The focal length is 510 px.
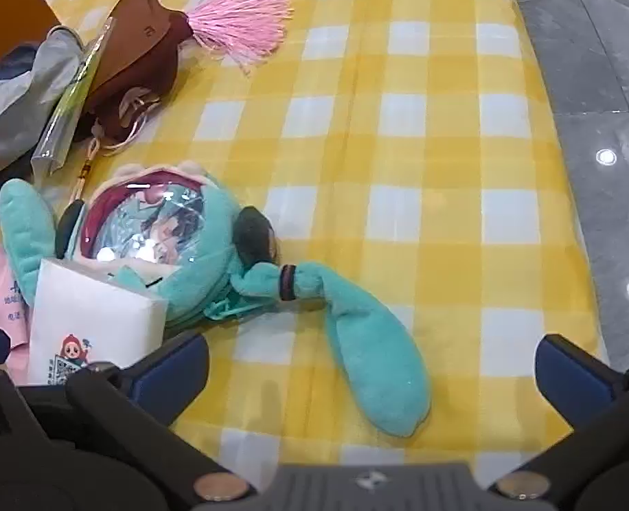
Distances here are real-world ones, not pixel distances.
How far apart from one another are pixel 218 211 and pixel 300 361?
76 mm

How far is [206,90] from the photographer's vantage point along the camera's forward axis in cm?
31.2

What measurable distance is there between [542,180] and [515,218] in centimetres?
2.6

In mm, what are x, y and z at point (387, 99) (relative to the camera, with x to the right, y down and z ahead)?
(40, -87, 275)

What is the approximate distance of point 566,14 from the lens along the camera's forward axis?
79.4 centimetres

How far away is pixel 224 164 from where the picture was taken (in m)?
0.282

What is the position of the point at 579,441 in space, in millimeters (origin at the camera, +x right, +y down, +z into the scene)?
(37, 28, 63)

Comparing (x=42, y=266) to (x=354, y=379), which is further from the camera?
(x=42, y=266)

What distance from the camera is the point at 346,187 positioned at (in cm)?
25.6

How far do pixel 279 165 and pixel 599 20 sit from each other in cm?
82.8

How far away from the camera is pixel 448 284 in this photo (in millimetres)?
222

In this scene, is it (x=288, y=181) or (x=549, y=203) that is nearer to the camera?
(x=549, y=203)

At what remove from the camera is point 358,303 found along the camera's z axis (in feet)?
0.668

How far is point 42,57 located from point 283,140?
0.549ft

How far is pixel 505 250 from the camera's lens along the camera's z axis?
0.222 metres

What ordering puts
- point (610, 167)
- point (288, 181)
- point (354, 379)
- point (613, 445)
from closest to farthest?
point (613, 445) < point (354, 379) < point (288, 181) < point (610, 167)

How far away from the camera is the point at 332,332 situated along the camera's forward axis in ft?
0.713

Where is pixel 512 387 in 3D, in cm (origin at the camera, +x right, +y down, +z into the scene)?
(8.0, 5.5, 19.5)

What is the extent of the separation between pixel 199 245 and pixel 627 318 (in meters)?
0.570

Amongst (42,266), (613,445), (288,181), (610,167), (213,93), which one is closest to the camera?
(613,445)

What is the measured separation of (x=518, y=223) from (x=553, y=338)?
120 mm

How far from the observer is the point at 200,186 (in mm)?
254
